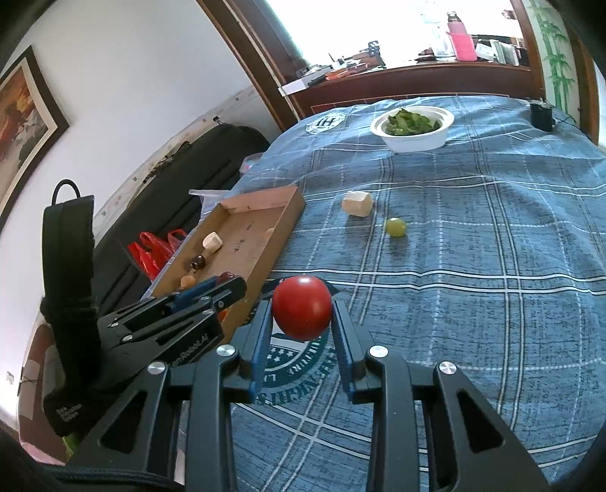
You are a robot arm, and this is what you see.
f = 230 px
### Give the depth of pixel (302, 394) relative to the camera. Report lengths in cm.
~17.3 centimeters

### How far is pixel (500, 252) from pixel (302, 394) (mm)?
~227 millimeters

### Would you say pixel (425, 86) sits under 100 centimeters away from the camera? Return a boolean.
True

